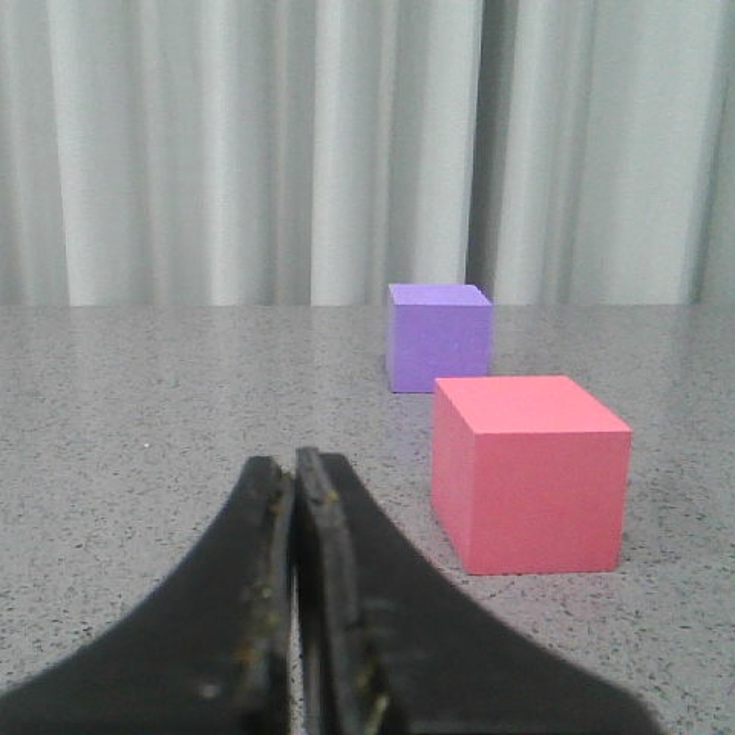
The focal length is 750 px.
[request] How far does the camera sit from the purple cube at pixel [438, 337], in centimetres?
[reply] Close to 47.9 centimetres.
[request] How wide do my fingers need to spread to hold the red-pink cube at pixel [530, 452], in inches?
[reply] About 3.2 inches across.
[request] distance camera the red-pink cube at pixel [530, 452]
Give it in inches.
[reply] Maybe 11.2 inches.
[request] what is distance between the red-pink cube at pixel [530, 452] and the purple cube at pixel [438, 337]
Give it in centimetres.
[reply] About 19.9 centimetres.
